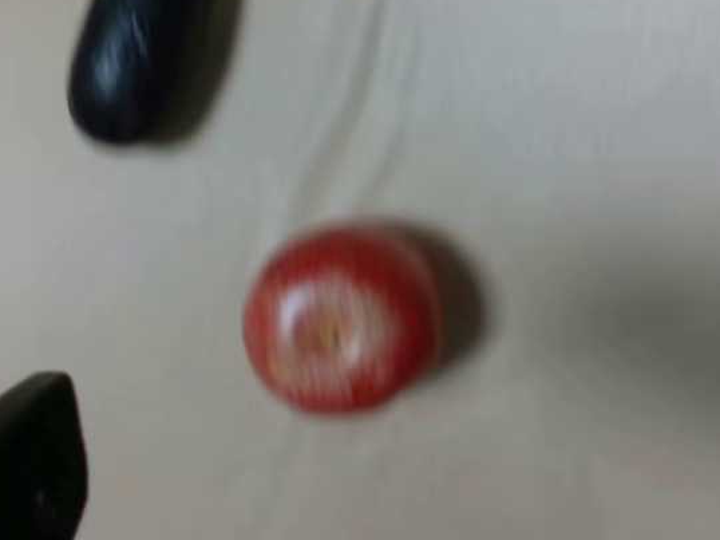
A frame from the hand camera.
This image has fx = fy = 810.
Determine the physical width of the red apple at (340, 319).
A. 33 millimetres
B. 70 millimetres
C. 48 millimetres
Answer: B
Give me the range from the camera to the red apple at (340, 319).
A. 505 millimetres
B. 274 millimetres
Answer: B
Straight-line distance, the red apple at (340, 319) to the purple eggplant at (147, 24)?
A. 74 millimetres
B. 136 millimetres
C. 41 millimetres
Answer: B
